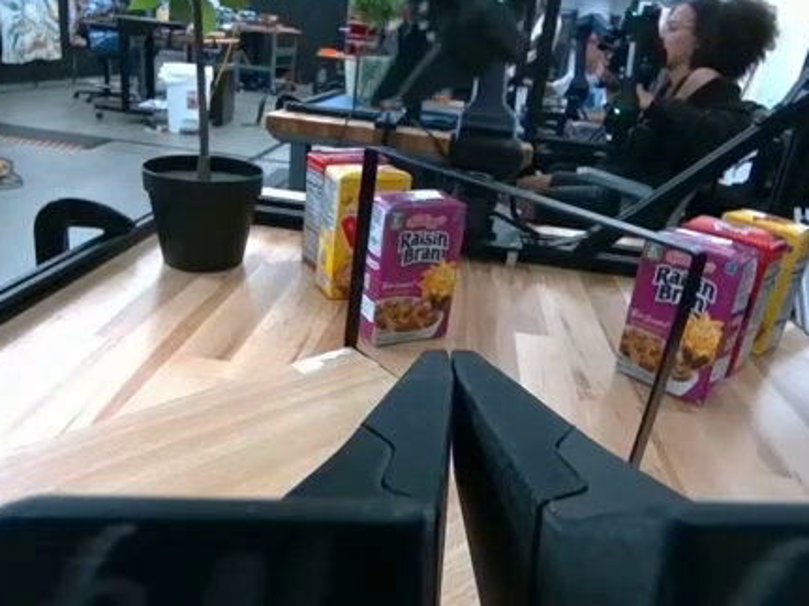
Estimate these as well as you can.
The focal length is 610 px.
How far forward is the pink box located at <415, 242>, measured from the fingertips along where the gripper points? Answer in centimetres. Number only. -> 38.3
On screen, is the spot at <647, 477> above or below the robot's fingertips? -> below
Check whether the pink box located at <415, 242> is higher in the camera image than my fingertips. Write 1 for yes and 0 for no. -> 1
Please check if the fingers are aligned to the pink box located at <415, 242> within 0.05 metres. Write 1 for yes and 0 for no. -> 0
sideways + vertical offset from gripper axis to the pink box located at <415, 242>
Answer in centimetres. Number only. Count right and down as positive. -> 0.1, 9.1
